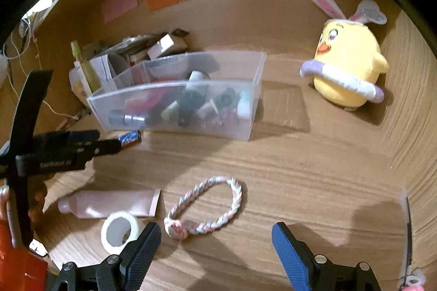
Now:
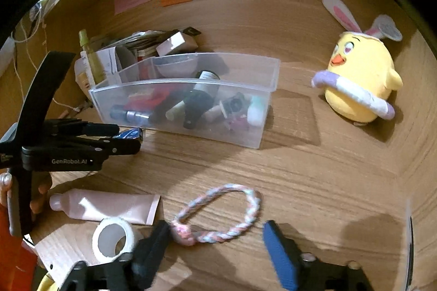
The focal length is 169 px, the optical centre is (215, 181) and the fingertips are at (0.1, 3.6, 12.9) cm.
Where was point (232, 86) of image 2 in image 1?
[221, 84]
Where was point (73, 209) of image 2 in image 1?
[81, 210]
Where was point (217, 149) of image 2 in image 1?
[210, 143]
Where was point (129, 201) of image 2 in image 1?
[132, 197]
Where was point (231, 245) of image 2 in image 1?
[225, 229]
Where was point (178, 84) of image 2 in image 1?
[169, 86]
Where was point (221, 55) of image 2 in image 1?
[210, 53]
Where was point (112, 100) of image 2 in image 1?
[109, 106]
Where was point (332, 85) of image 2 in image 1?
[318, 73]
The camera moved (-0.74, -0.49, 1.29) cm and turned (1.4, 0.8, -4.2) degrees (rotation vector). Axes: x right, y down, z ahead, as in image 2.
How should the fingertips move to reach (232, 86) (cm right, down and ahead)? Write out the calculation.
Match in image 1: (221, 84)
Lens distortion: too large to triangulate
Depth by eye: about 12.7 cm
Right of the camera: about 1.4 cm
Down from the camera: about -8.0 cm
From the fingertips = (right, down, depth) - fingertips = (1.4, -8.0, 12.7) - (0.1, 3.6, 12.9) = (1.3, -11.6, -0.2) cm
Between the fingers? no
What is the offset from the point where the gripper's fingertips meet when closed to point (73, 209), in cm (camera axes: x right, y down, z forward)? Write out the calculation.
Match in image 1: (81, 210)
Lens distortion: too large to triangulate
Depth by eye: about 12.9 cm
Right of the camera: about -14.8 cm
Down from the camera: about 3.0 cm
From the fingertips = (right, down, depth) - fingertips = (-14.8, 3.0, 12.9) - (0.1, 3.6, 12.9) = (-14.9, -0.6, 0.0) cm
Between the fingers? no
